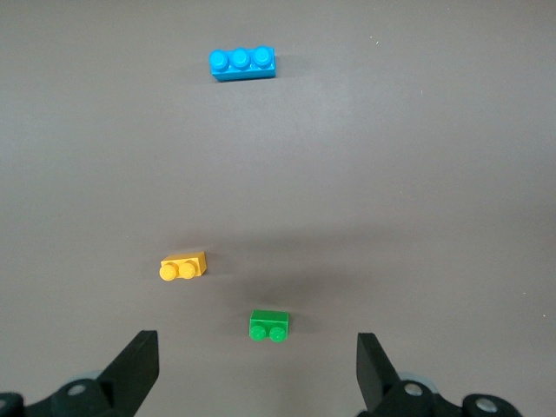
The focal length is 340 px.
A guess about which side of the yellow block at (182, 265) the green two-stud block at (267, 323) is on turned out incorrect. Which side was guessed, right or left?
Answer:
Left
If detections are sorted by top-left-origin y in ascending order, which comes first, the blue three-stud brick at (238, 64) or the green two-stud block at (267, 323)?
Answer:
The blue three-stud brick
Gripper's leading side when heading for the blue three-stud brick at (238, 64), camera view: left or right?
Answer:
Left
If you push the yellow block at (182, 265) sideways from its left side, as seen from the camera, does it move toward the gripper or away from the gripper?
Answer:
Toward the gripper
